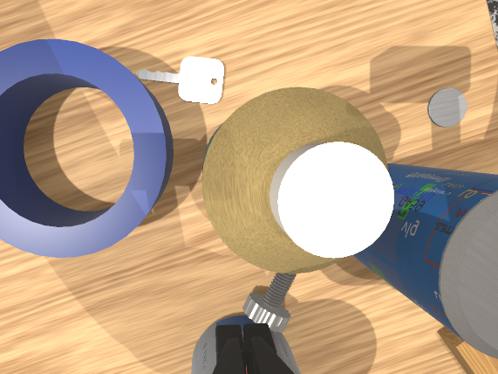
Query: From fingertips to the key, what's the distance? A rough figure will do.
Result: Distance from the fingertips to the key: 151 mm.
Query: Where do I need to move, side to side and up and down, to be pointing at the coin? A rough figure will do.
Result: Centering the claw on the coin means moving it 133 mm to the right and 99 mm up.
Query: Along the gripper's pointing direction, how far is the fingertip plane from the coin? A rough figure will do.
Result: Ignoring sideways offset, the coin is ahead of the fingertips along the tool axis by 97 mm.
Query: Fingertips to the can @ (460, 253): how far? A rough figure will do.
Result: The can @ (460, 253) sits 87 mm from the gripper's fingertips.
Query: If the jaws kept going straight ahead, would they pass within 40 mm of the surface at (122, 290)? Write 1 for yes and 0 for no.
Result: 0
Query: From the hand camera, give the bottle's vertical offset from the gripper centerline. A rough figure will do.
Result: The up/down move of the end effector in its own frame that lines it up with the bottle is 70 mm up.
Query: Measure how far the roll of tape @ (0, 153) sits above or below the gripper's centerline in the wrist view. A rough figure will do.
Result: In end-effector coordinates, the vertical delta from the gripper's pointing axis to the roll of tape is 73 mm up.
